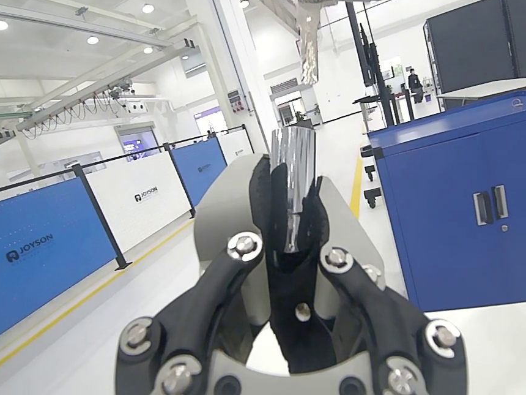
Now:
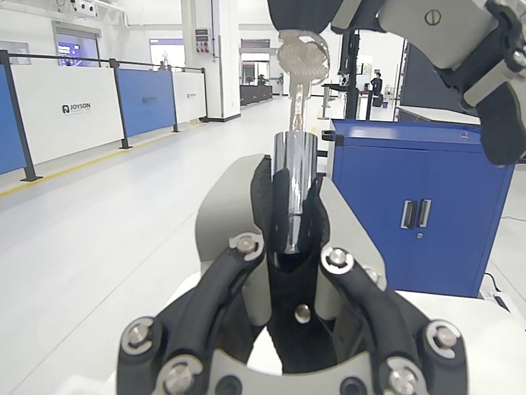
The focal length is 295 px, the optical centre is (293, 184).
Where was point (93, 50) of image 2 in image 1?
[152, 140]
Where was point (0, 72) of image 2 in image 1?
[78, 183]
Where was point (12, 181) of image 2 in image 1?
[108, 272]
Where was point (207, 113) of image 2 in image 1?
hidden
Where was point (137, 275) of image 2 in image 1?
hidden
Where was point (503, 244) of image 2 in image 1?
out of view
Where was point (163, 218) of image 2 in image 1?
hidden
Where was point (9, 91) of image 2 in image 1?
[90, 196]
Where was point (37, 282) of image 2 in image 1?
hidden
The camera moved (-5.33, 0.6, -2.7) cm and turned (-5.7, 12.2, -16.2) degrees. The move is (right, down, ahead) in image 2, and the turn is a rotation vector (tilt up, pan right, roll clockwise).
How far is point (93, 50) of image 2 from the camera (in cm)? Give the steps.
Same point in image 1: (152, 140)
Lens distortion: too large to triangulate
Estimated depth ≈ 548.0 cm
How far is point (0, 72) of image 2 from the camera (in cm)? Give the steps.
Same point in image 1: (78, 183)
Lens distortion: too large to triangulate
Estimated depth ≈ 239.0 cm
